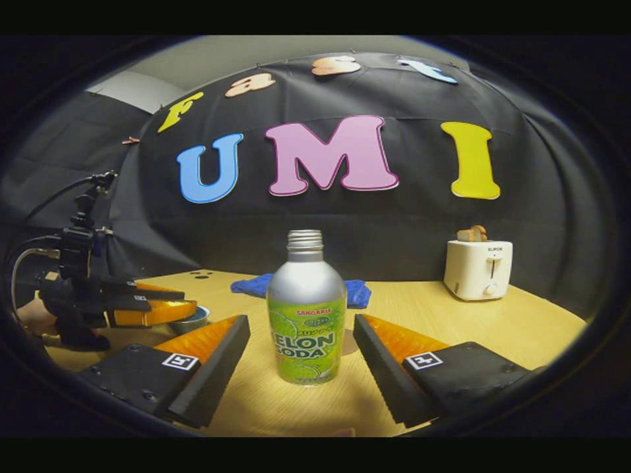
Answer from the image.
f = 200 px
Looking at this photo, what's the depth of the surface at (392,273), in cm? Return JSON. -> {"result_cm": 59}
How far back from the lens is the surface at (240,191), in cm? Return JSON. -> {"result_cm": 66}
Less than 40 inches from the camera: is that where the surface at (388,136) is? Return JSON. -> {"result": true}
